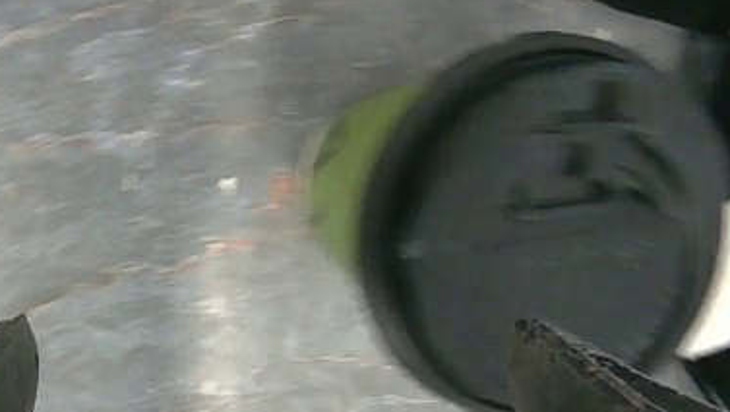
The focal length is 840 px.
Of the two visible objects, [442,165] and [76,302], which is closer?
[442,165]

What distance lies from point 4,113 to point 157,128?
5.0cm

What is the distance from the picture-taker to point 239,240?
0.952 feet

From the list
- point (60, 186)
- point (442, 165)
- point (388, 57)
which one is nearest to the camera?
point (442, 165)

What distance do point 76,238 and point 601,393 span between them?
0.21 meters

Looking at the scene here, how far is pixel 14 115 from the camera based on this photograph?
0.26m

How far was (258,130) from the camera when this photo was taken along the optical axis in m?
0.29

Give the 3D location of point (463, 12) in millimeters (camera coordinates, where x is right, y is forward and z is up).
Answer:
(33, 297, 67)

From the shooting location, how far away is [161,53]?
0.27 m

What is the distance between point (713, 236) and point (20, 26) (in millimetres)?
214

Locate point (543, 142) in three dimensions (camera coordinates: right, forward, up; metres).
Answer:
(0.042, 0.205, 0.015)

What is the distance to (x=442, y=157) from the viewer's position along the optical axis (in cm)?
19.6

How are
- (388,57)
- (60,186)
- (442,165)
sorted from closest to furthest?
(442,165), (60,186), (388,57)

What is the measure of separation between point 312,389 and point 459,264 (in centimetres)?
12.6

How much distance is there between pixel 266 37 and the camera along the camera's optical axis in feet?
0.92

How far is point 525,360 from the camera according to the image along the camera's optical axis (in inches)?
5.62

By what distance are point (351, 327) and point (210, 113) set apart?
93mm

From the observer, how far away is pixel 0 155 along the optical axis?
26.5 cm

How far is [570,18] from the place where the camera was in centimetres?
30.8

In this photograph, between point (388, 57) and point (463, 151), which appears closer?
point (463, 151)

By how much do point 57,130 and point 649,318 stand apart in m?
0.19

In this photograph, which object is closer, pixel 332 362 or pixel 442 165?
pixel 442 165

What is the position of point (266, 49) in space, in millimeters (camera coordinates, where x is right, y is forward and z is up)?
(-34, 281, 52)
